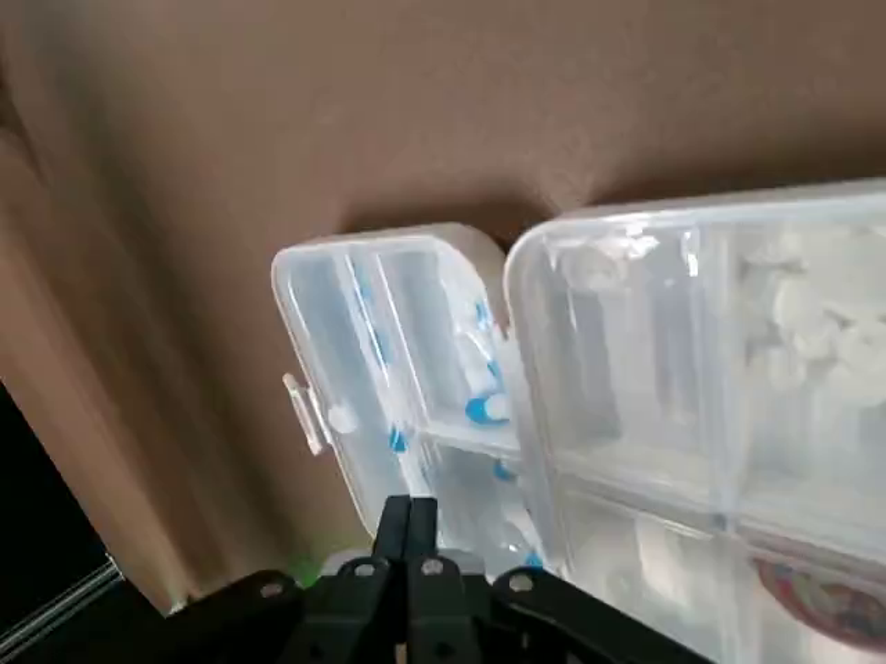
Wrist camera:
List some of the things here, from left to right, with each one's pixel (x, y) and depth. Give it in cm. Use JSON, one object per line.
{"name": "white pill", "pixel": [341, 418], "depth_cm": 17.8}
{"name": "clear plastic pill organizer", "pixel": [674, 411], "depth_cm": 9.7}
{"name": "white pill", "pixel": [756, 325], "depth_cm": 8.2}
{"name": "white pill", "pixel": [759, 246], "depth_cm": 7.6}
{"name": "white pill", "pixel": [759, 288], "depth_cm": 7.9}
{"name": "white pill", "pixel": [782, 370], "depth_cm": 8.2}
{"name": "white pill", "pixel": [795, 303], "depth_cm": 7.7}
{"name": "white pill", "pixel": [811, 340], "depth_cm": 7.8}
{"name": "white pill", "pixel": [845, 385], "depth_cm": 7.8}
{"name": "white pill", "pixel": [847, 273], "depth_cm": 7.1}

